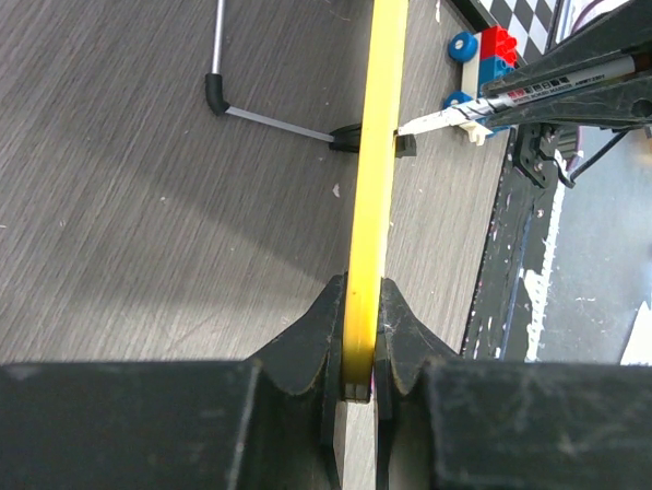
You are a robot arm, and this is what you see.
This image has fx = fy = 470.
Would a stick that only spans the distance from the camera to the yellow strip seen at column 390, row 27 be long enough to touch the marker seen at column 466, row 112 from the camera? Answer: no
Relative to the marker seen at column 466, row 112, is a rightward gripper move in the camera view a move away from or toward it? Answer: toward
If the gripper's lateral error is its position minus the marker seen at column 466, row 112's, with rightward positive in the camera view, is that error positive or negative? Answer: negative
